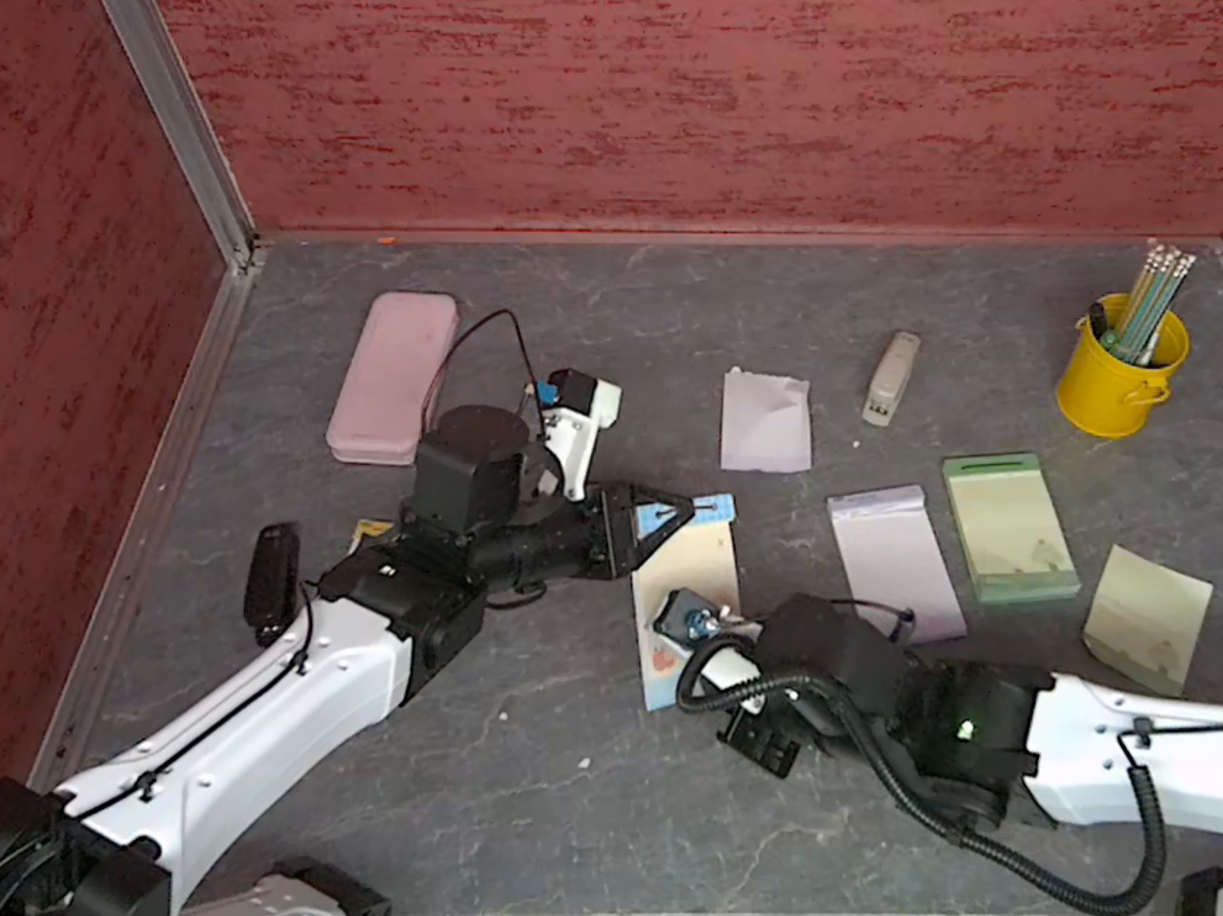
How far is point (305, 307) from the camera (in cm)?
117.5
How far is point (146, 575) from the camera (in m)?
0.988
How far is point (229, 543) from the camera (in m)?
0.987
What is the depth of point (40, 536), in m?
0.907
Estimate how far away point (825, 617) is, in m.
0.604
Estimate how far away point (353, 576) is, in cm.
61.6
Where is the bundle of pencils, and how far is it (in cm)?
(1160, 272), 97.9 cm
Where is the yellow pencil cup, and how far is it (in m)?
(1104, 394), 1.018 m
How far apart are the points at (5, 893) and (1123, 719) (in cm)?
51.8
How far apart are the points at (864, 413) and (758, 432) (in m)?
0.114
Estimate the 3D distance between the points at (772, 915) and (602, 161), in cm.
75.9
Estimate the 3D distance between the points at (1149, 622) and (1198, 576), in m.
0.071
